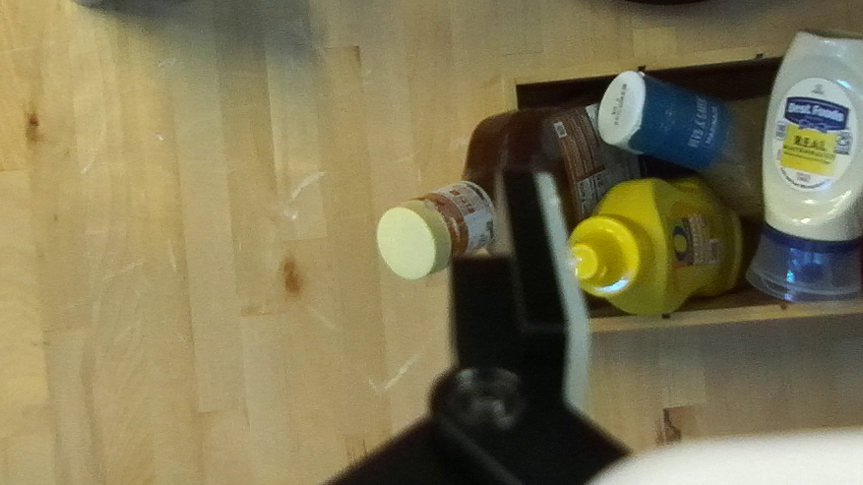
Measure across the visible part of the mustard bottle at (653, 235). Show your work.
Physical size: about 7.1 cm
Edge pixels: (640, 179), (671, 311)
Size in pixels = sqrt((671 - 640)^2 + (311 - 179)^2) = 136 px
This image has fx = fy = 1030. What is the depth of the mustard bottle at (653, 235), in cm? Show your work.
Depth = focal length * physical size / size in pixels = 1030 * 7.1 / 136 = 53.8 cm
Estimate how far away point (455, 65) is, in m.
0.63
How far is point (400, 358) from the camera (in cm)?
62.5
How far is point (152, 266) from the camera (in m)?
0.61
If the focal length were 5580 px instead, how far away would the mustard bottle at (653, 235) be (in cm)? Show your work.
Depth = focal length * physical size / size in pixels = 5580 * 7.1 / 136 = 291.3 cm
